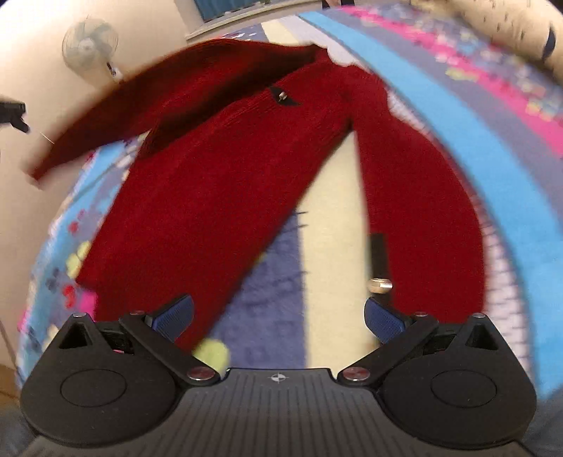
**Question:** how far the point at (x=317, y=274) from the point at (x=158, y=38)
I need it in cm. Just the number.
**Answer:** 215.1

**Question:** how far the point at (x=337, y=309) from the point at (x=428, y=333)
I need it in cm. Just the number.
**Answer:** 14.3

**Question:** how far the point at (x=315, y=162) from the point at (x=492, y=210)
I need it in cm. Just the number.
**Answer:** 21.4

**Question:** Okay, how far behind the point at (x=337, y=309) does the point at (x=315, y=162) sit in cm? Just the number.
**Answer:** 9.1

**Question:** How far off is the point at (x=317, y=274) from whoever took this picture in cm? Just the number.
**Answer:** 23.7

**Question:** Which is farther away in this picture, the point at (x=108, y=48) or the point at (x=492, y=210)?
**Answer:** point at (x=108, y=48)

